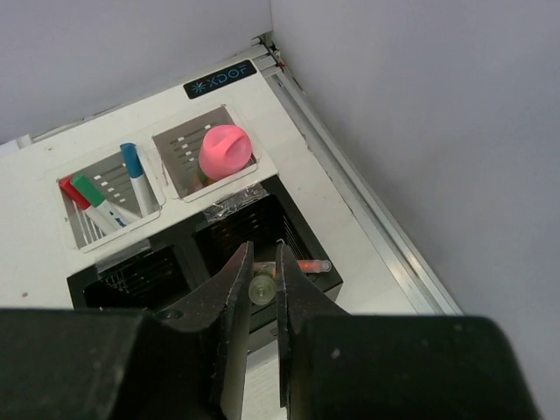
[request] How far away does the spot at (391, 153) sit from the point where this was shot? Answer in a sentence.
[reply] Measured from the camera, the spot at (391, 153) is 15.2 in away.
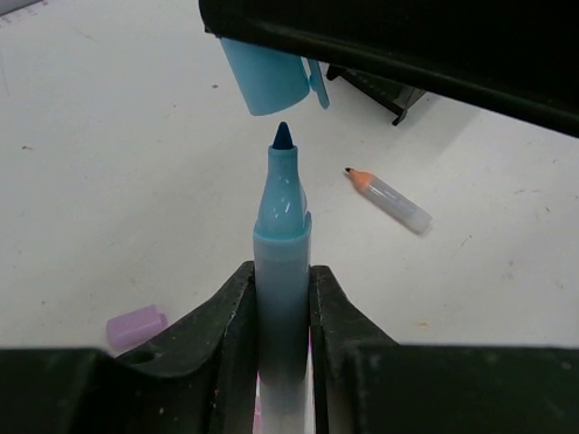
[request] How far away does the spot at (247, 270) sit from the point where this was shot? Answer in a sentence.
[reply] Measured from the camera, the spot at (247, 270) is 5.3 in away.
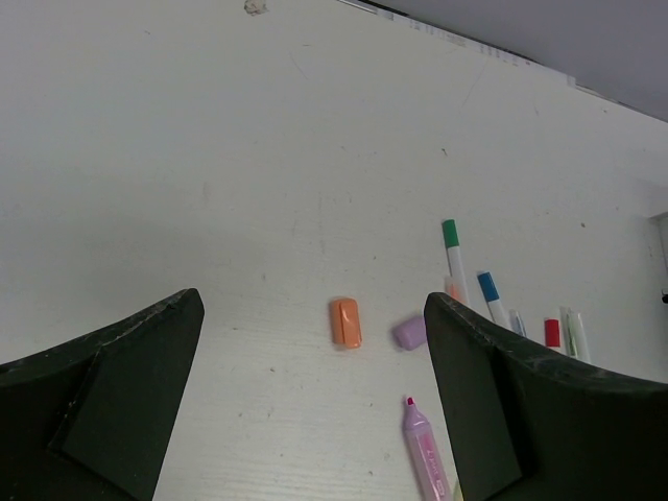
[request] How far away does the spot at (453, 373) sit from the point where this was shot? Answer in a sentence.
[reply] Measured from the camera, the spot at (453, 373) is 4.6 in away.
